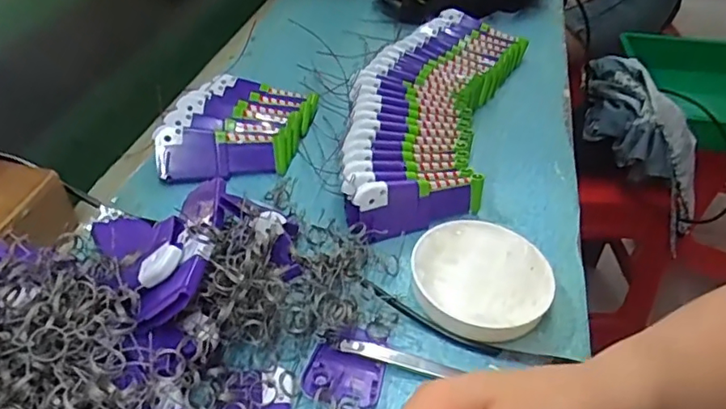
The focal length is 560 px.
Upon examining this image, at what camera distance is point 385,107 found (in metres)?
0.54

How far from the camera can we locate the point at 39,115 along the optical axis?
1.81 meters

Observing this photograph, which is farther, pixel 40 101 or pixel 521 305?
pixel 40 101

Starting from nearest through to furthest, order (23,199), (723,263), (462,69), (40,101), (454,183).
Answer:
(23,199) < (454,183) < (462,69) < (723,263) < (40,101)

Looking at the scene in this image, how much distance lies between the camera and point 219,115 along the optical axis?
0.54 meters

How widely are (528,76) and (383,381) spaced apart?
0.45m

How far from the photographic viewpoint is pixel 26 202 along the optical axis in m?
0.41

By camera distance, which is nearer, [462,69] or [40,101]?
[462,69]

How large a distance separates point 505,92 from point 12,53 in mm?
1572

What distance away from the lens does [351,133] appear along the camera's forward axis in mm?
505

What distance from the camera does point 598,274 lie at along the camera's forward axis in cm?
135.8

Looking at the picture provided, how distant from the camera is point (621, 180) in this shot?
0.92 m

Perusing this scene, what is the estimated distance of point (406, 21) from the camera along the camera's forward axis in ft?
2.52

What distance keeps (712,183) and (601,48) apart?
461 mm

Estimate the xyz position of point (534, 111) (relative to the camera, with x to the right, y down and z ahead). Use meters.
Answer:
(0.197, -0.106, 0.636)

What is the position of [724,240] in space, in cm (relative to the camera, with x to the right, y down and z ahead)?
(100.1, 10.0, 153.8)

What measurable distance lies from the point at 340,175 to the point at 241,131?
0.12 metres

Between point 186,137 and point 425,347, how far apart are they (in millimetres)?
288

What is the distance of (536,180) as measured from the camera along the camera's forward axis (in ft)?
1.81

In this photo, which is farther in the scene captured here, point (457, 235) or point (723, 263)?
point (723, 263)

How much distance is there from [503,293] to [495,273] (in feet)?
0.06

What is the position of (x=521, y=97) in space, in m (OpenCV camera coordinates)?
(0.186, -0.126, 0.653)

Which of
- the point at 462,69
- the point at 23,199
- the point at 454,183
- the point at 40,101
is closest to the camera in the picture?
the point at 23,199
